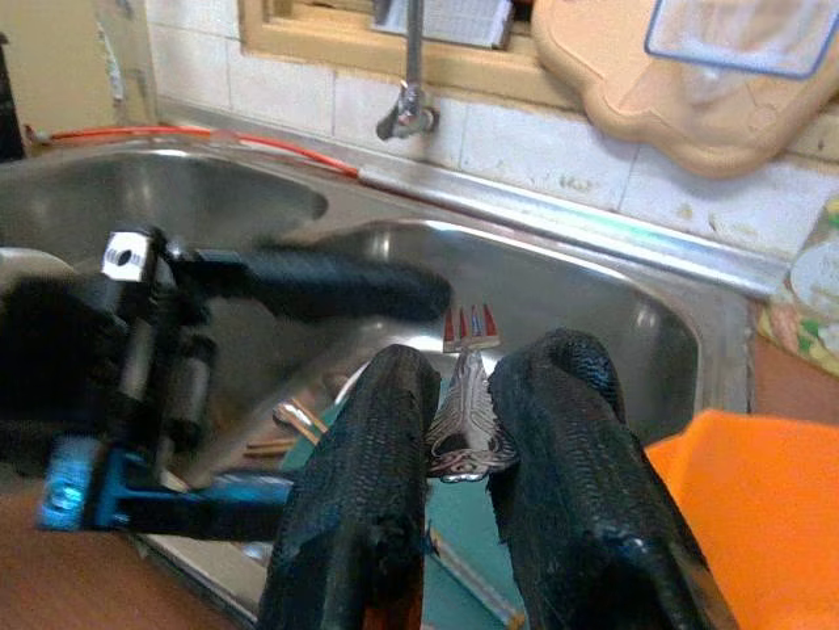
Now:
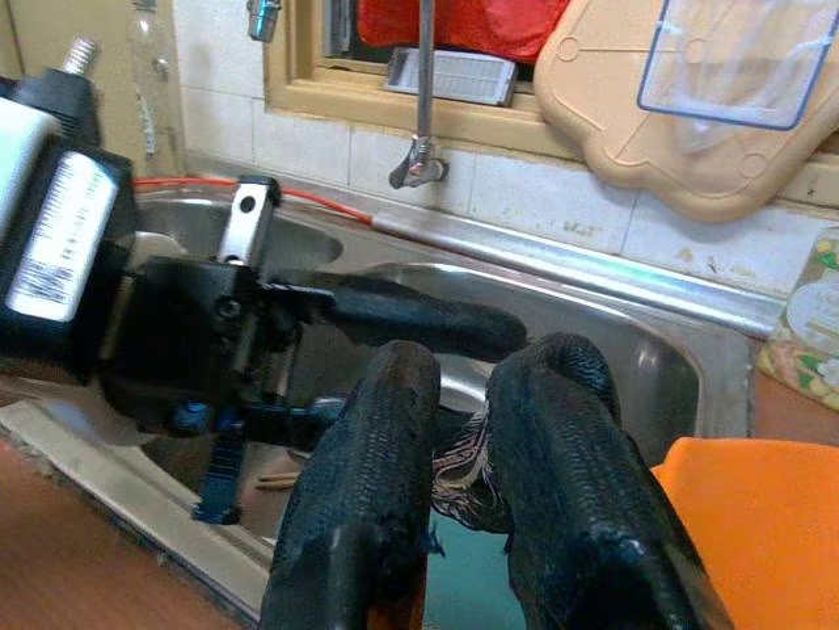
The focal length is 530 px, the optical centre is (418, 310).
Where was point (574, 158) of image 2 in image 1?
[573, 107]
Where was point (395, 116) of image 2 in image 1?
[382, 59]
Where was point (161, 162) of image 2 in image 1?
[131, 108]
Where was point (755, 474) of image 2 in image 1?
[765, 459]
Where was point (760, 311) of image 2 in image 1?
[761, 272]
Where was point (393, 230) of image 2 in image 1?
[381, 184]
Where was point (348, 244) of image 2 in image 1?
[333, 200]
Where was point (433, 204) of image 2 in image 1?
[422, 156]
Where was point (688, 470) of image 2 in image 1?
[698, 459]
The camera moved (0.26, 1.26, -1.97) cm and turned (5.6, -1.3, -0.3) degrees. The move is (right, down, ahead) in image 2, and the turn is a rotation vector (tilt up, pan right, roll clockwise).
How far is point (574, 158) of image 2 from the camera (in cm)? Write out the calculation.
Match in image 1: (573, 107)
Lens distortion: small
With the camera's turn undone = (573, 107) rotated by (-5.6, 1.3, 0.3) degrees = (582, 164)
Shift in x = 582 - 574 = 8 px, too small to triangulate
Depth by eye ≈ 56.9 cm
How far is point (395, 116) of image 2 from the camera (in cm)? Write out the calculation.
Match in image 1: (382, 59)
Lens distortion: small
With the camera's turn undone = (382, 59) rotated by (-5.6, 1.3, 0.3) degrees = (396, 120)
Shift in y = 120 - 116 = 4 px, too small to triangulate
Depth by eye ≈ 67.8 cm
